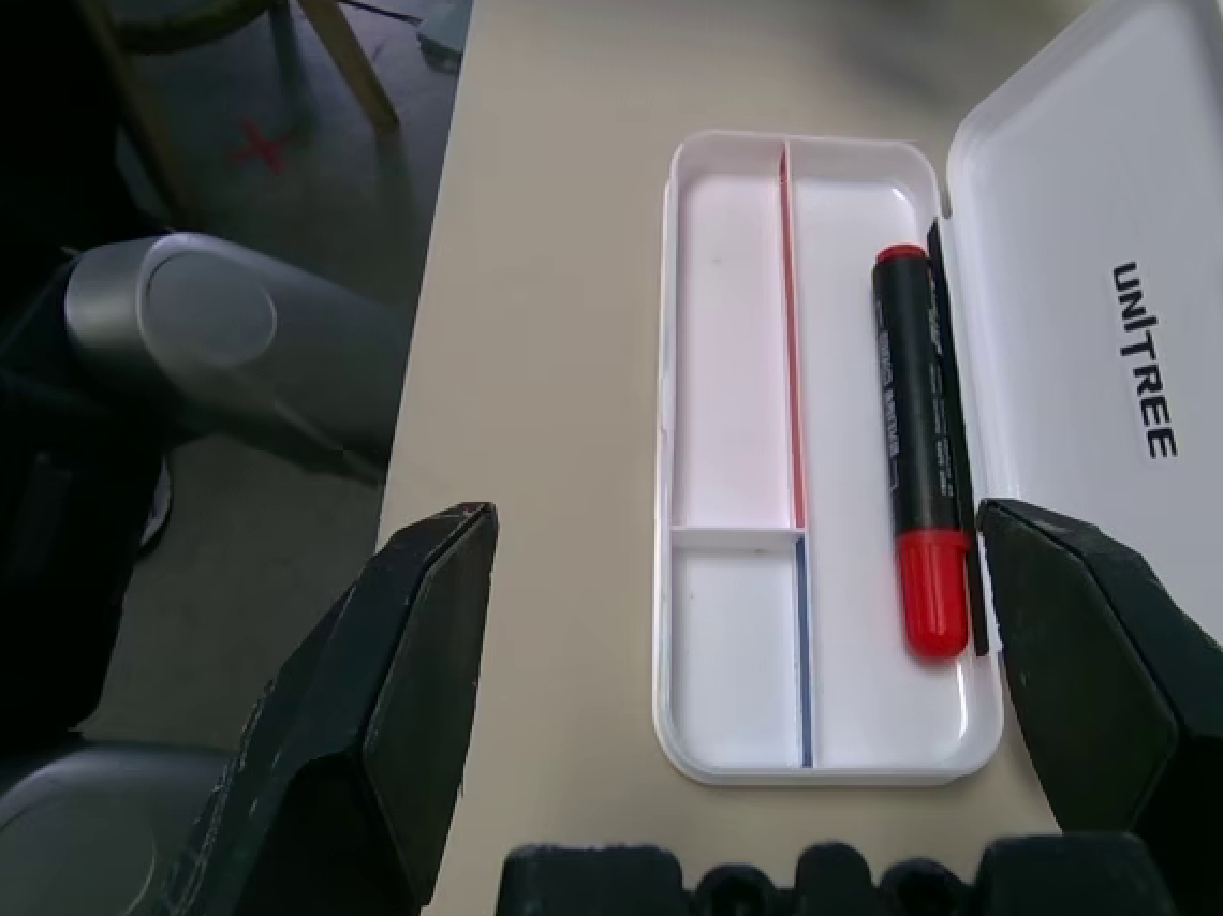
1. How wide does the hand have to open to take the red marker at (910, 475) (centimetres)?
2
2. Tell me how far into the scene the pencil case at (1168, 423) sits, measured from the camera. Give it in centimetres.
20
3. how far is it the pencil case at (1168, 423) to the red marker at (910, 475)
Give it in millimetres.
64
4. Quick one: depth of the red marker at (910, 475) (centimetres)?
23
